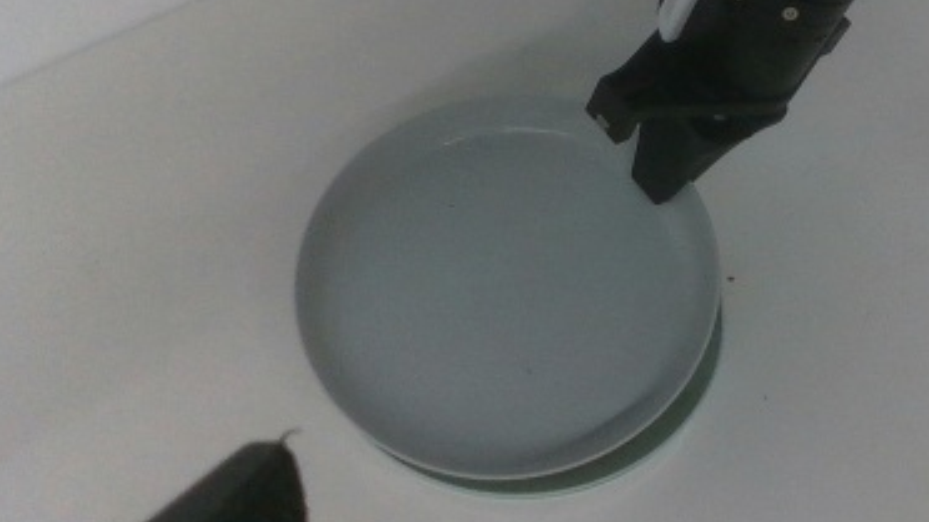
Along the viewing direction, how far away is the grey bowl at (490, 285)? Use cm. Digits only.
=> 54.6
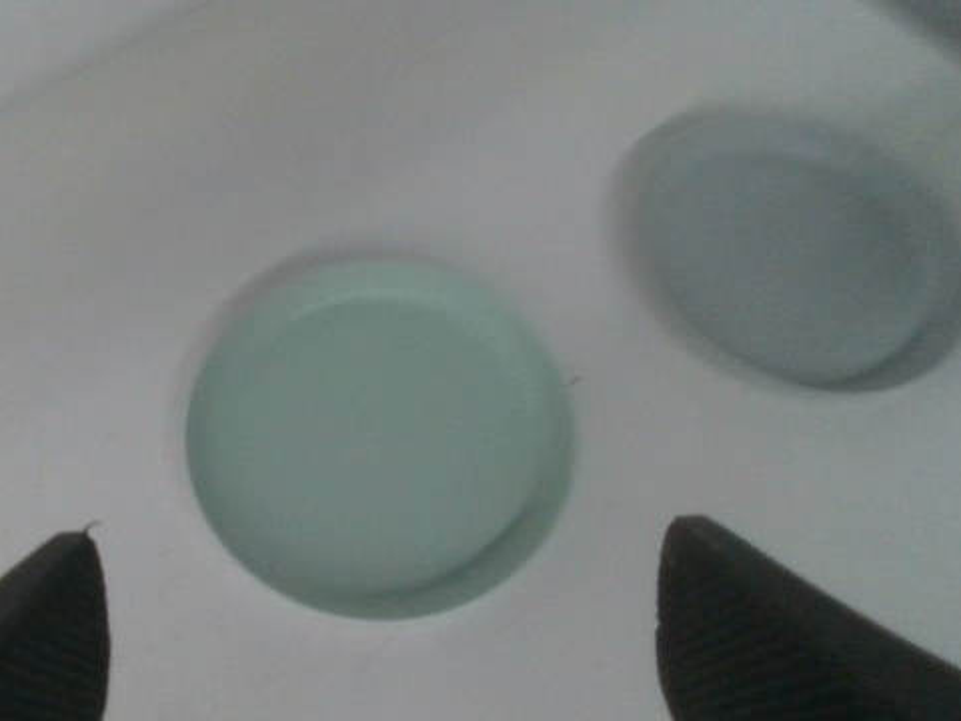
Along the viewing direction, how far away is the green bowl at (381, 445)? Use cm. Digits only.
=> 44.8
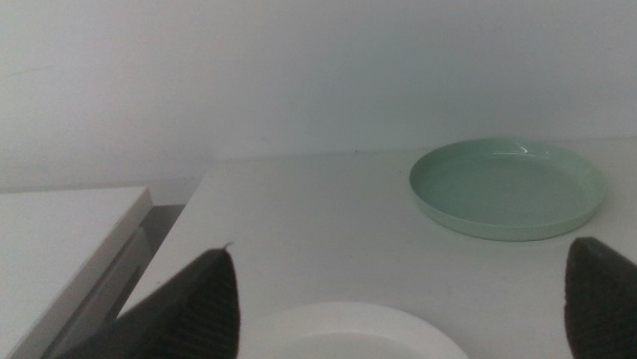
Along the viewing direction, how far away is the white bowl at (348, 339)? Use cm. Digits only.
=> 36.3
